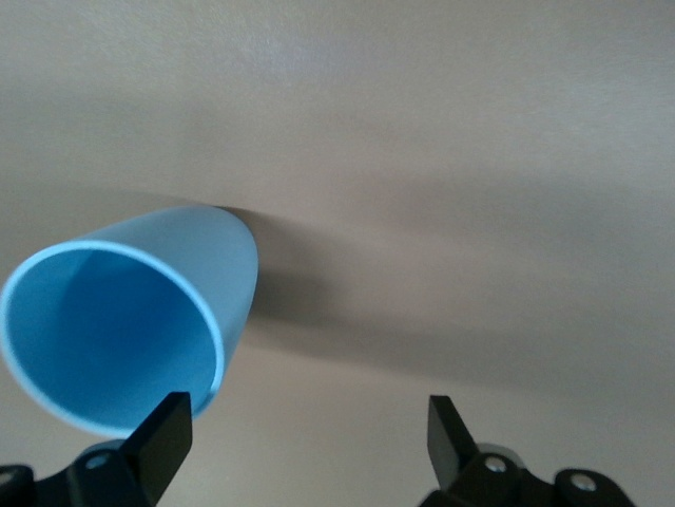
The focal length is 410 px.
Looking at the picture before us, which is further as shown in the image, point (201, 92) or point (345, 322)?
point (345, 322)

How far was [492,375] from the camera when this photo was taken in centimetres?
25.6

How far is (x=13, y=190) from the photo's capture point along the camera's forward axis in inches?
9.13

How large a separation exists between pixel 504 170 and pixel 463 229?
0.038 meters

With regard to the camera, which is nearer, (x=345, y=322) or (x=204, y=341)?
(x=204, y=341)

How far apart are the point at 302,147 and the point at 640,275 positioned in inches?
7.99

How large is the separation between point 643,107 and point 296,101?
0.173 meters

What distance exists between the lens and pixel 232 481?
0.297 meters

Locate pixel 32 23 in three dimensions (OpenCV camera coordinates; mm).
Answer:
(-154, -116, 203)

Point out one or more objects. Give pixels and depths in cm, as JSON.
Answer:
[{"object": "cup", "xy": [128, 329], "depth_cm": 19.5}]

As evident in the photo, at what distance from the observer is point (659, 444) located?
0.266 meters

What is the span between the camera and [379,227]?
9.00 inches

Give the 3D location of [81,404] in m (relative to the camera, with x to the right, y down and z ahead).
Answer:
(-0.100, 0.058, 0.157)

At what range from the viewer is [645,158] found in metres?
0.209

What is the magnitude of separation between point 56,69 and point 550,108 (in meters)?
0.253

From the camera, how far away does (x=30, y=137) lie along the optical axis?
22.2cm

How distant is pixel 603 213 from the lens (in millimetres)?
219

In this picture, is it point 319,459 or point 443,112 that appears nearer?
point 443,112
